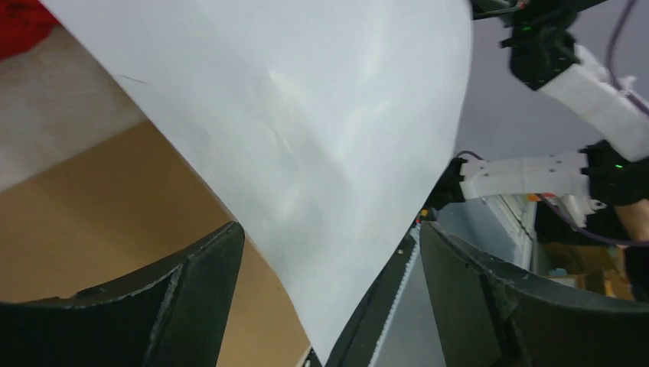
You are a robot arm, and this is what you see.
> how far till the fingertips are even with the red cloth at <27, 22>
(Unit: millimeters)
approximately 291 mm
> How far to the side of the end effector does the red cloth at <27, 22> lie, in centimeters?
left 33.7 cm
